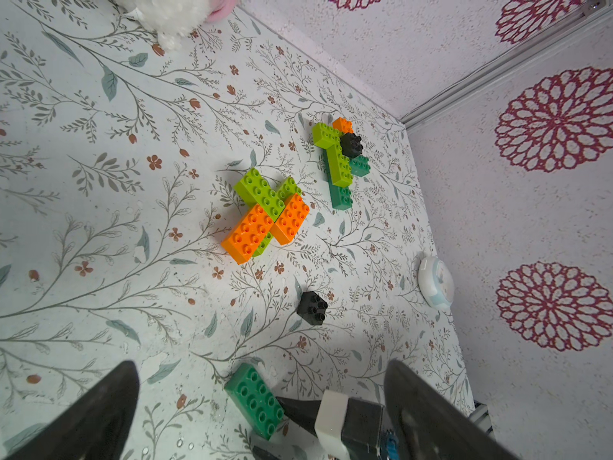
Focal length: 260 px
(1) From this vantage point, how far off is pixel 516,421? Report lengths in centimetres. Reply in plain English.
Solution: The camera is separated from pixel 516,421 by 66.9 centimetres.
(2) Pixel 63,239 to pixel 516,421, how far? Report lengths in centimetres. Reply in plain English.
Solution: The distance of pixel 63,239 from pixel 516,421 is about 91.5 centimetres.
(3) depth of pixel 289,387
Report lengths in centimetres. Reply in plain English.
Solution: From where the picture was taken, pixel 289,387 is about 31.5 centimetres away.
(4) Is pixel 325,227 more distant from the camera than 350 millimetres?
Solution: yes
